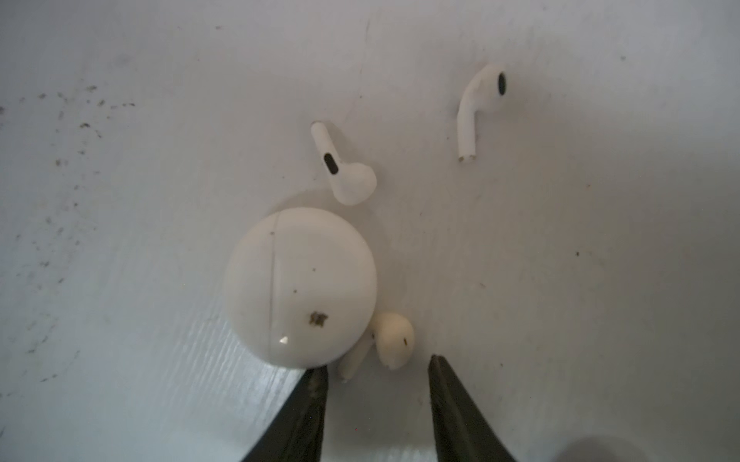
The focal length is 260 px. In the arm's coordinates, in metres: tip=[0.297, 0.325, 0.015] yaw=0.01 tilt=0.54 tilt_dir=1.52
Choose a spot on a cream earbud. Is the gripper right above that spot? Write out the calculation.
Cream earbud: at (395, 340)
Where the gripper would land: (376, 365)
Offset right in the picture ≈ 0.007 m
Offset up in the picture ≈ 0.011 m
Picture right, in the arm's axes = (cos(yaw), sin(yaw)) = (cos(0.01), sin(0.01)) = (1.000, 0.010)
Picture up, in the arm's axes = (-sin(yaw), cos(yaw)) = (-0.010, 1.000)
Move = offset right × picture right + offset up × picture up = 0.007 × (1.000, 0.010) + 0.011 × (-0.010, 1.000) = (0.007, 0.011) m
Goal = tip + move = (0.297, 0.325) + (0.007, 0.011) = (0.304, 0.336) m
Distance to move = √(0.007² + 0.011²) = 0.013 m
Lined up (within 0.02 m)? 0.013 < 0.02, so yes
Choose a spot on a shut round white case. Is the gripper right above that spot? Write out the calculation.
Shut round white case: at (300, 285)
Where the gripper would land: (376, 365)
Offset right in the picture ≈ -0.025 m
Offset up in the picture ≈ 0.031 m
Picture right, in the arm's axes = (cos(yaw), sin(yaw)) = (cos(0.01), sin(0.01)) = (1.000, 0.010)
Picture up, in the arm's axes = (-sin(yaw), cos(yaw)) = (-0.010, 1.000)
Move = offset right × picture right + offset up × picture up = -0.025 × (1.000, 0.010) + 0.031 × (-0.010, 1.000) = (-0.025, 0.031) m
Goal = tip + move = (0.297, 0.325) + (-0.025, 0.031) = (0.272, 0.356) m
Distance to move = √((-0.025)² + 0.031²) = 0.040 m
Lined up (within 0.02 m)? 0.040 ≥ 0.02, so no
